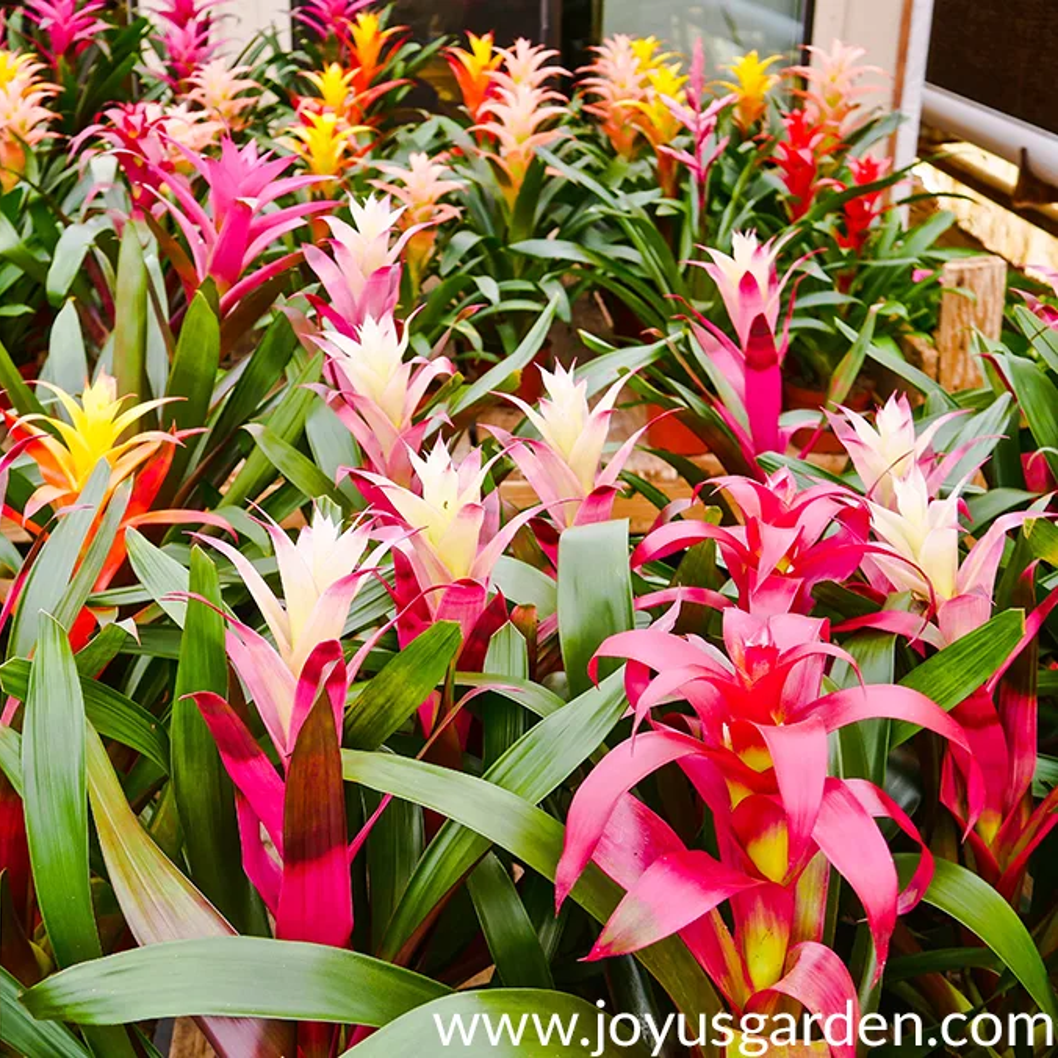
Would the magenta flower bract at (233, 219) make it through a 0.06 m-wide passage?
no
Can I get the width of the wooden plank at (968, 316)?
A gripper closing on the wooden plank at (968, 316) needs an opening of about 0.08 m.
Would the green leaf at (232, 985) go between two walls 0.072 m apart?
yes
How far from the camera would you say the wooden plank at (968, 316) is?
The camera is separated from the wooden plank at (968, 316) by 2.34 m.
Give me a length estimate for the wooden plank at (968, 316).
The object referred to as the wooden plank at (968, 316) is roughly 0.17 m long.
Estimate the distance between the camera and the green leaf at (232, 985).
The z-distance from the camera to the green leaf at (232, 985) is 1.02 m.
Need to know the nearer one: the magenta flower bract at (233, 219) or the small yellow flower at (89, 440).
Looking at the magenta flower bract at (233, 219) and the small yellow flower at (89, 440), what sits nearer the lens is the small yellow flower.
